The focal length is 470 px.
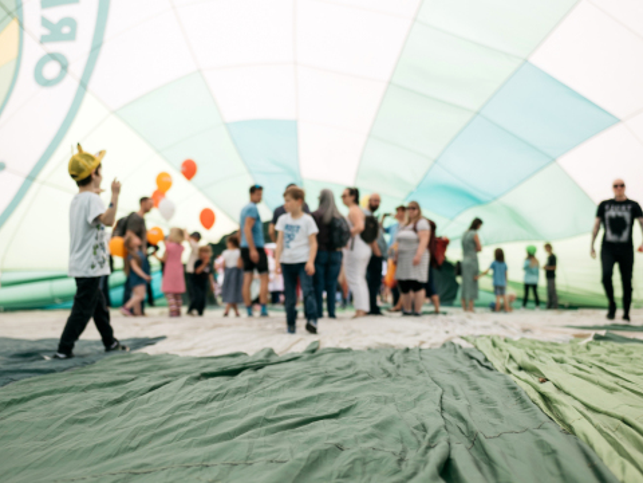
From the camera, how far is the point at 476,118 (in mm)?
7563

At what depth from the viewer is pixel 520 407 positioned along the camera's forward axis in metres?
1.80

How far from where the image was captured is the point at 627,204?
5.55m

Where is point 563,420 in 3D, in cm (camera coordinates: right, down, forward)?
(82, 61, 158)

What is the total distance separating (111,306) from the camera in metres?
9.82

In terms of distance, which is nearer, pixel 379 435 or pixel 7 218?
pixel 379 435

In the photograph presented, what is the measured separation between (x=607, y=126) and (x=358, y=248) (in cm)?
396

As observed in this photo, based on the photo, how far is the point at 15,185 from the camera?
304 inches

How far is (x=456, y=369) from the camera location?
8.52 ft

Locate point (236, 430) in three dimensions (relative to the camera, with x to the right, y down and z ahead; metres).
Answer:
(-0.28, 0.62, 1.58)

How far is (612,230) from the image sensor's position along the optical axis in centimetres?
555

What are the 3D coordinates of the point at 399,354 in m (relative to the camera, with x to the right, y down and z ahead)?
(0.52, 0.75, 3.11)

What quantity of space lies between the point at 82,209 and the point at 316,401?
2.39m

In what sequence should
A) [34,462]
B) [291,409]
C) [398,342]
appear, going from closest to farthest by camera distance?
[34,462], [291,409], [398,342]

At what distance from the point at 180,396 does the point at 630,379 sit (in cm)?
201

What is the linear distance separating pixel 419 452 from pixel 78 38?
7141 mm

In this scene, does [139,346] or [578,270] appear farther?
[578,270]

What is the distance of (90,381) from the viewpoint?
236 cm

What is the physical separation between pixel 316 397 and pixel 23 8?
6257 mm

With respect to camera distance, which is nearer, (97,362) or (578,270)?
(97,362)

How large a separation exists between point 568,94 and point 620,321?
3093mm

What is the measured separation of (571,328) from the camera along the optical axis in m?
4.76

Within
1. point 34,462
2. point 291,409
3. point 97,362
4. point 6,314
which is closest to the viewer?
point 34,462
